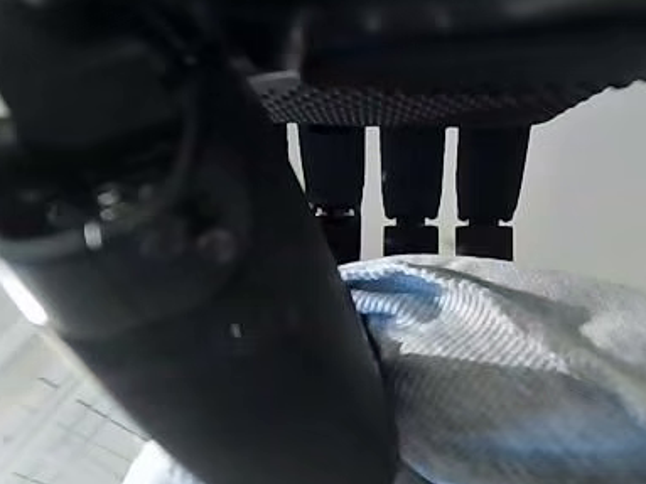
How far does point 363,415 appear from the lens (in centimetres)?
7.1

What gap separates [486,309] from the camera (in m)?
0.087

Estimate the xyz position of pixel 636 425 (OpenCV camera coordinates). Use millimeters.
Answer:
(45, 26, 67)

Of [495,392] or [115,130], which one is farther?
[495,392]

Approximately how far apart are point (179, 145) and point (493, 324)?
57 mm

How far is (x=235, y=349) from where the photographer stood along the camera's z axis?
62mm

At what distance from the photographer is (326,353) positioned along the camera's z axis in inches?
2.59

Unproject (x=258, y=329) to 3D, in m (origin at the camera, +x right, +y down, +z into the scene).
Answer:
(-0.008, 0.011, 0.061)

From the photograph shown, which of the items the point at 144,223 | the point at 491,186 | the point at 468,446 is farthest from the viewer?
the point at 491,186

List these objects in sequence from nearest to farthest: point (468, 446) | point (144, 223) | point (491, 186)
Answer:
point (144, 223)
point (468, 446)
point (491, 186)

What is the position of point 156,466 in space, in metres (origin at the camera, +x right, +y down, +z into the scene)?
(-0.028, 0.038, 0.087)

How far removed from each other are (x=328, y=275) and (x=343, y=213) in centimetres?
8.6

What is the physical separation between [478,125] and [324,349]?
0.051 metres

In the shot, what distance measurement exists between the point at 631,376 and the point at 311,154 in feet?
0.306

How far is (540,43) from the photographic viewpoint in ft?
0.198

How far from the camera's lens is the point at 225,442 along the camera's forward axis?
0.067 meters

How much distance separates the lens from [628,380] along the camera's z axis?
7.0 cm

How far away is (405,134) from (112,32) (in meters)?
0.089

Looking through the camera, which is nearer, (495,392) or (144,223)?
(144,223)

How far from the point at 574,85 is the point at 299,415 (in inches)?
2.27

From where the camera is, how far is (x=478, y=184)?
14.4 cm

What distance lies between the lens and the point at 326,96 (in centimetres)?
7.3

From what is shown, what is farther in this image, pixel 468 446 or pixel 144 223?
pixel 468 446
